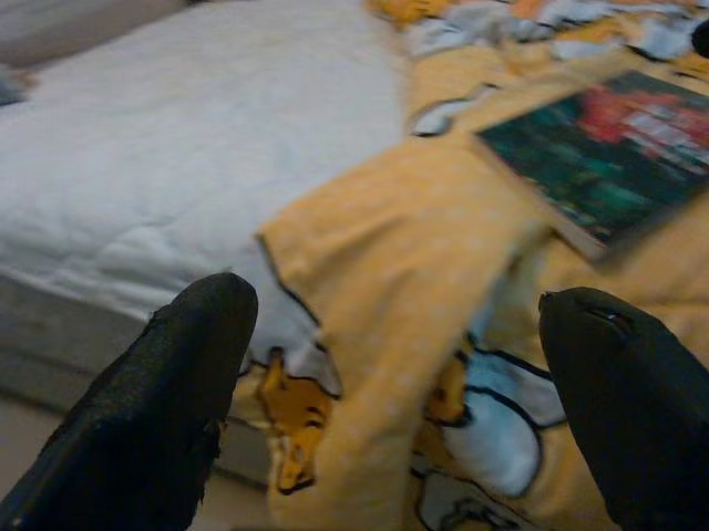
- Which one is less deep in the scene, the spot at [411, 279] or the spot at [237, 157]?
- The spot at [411, 279]
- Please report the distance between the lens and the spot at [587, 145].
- 35.4cm
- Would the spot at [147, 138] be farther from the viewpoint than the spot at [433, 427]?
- Yes
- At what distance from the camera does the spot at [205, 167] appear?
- 53.4cm
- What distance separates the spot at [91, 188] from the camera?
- 56.2cm
